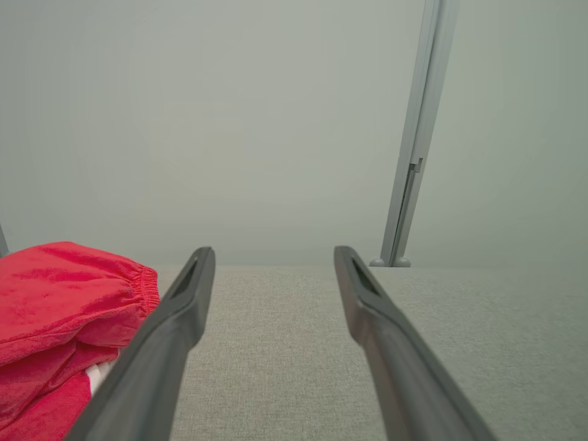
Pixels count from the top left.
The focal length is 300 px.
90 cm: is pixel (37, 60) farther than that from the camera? No
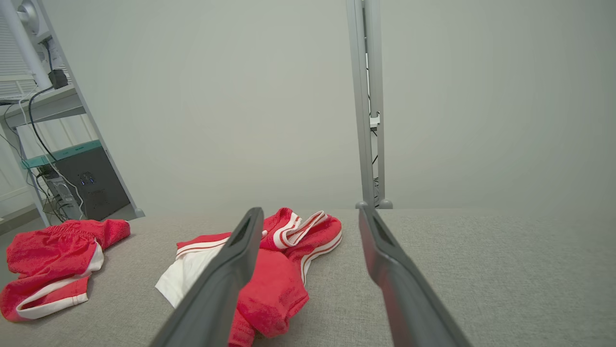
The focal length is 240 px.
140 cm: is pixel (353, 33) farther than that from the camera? No
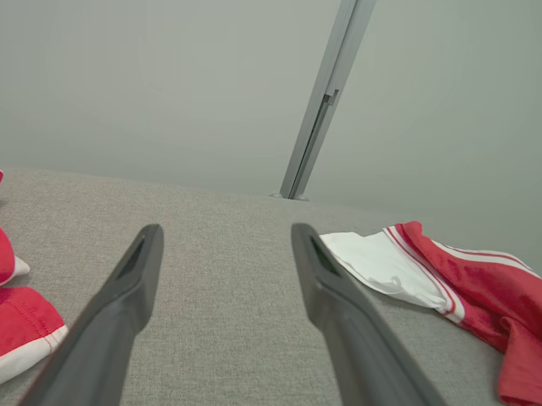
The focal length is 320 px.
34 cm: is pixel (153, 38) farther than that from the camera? Yes
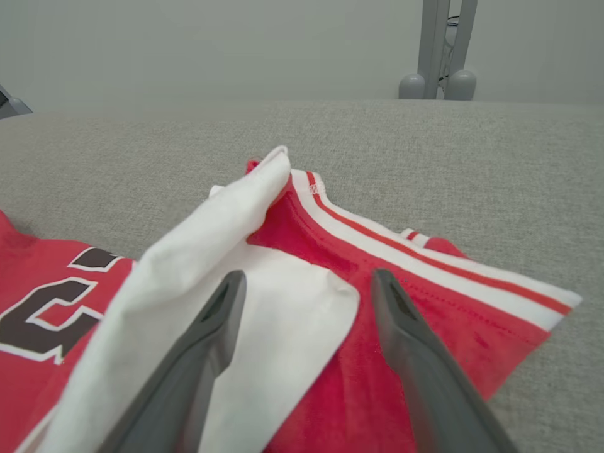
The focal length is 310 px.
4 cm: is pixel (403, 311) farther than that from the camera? Yes
